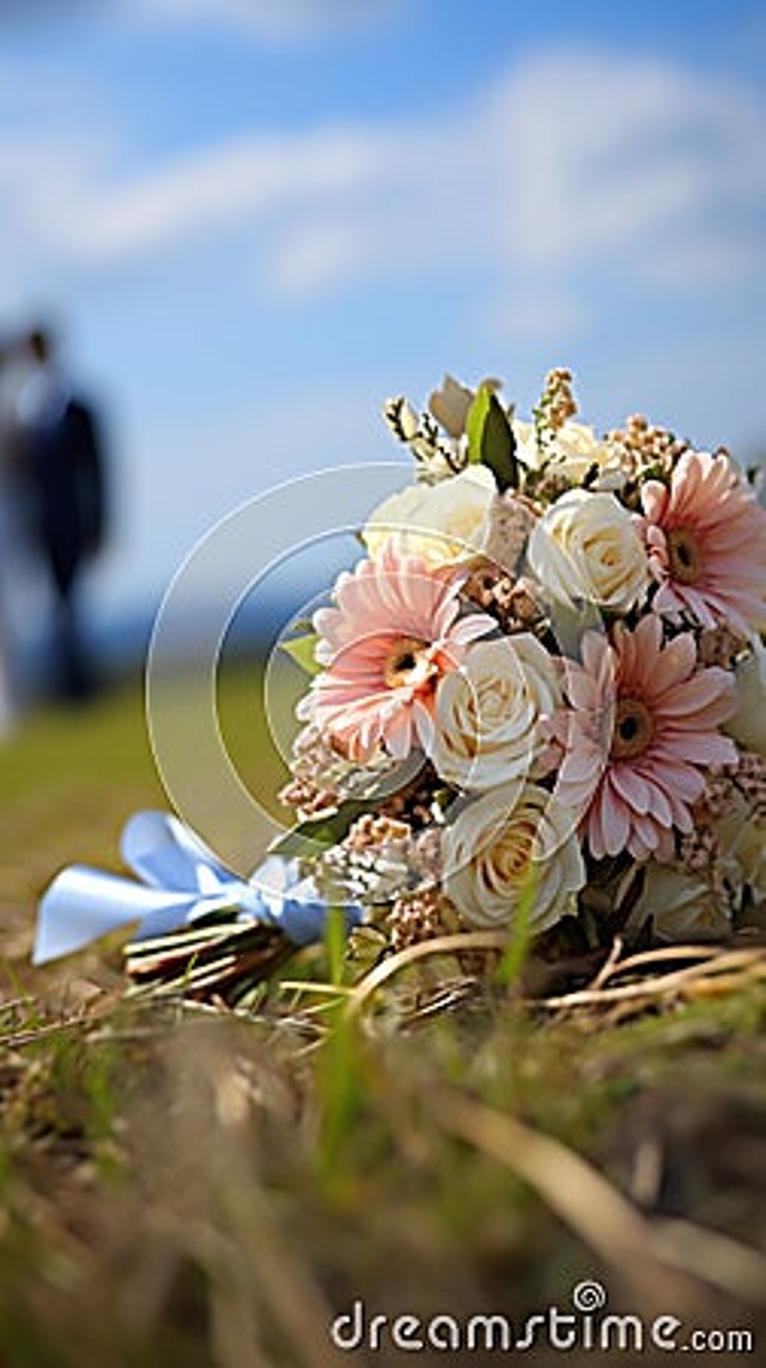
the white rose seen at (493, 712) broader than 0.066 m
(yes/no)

no

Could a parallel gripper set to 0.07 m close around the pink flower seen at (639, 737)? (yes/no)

no

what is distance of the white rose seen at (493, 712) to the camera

1.41 m

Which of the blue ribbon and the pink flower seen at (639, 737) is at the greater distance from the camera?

the blue ribbon

